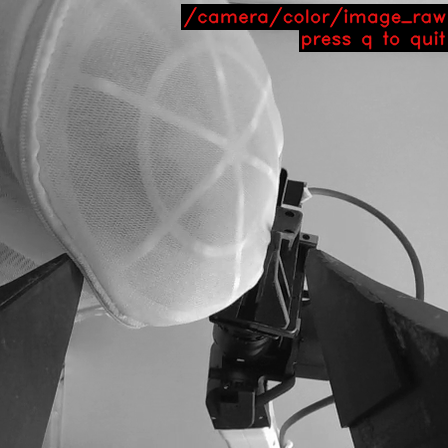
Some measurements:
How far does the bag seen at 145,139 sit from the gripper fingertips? about 0.050 meters
